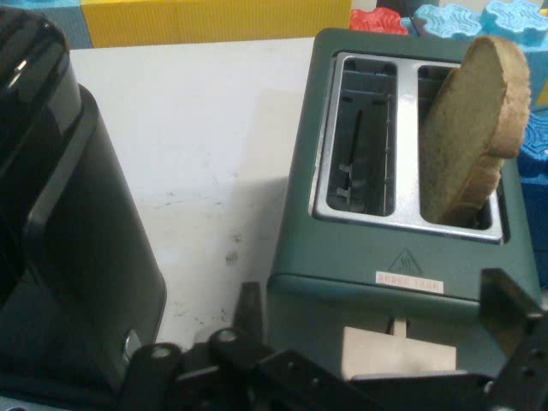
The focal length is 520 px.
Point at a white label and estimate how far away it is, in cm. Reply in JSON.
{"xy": [408, 280], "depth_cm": 23.8}
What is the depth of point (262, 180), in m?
0.491
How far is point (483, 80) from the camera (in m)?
0.280
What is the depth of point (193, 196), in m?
0.476
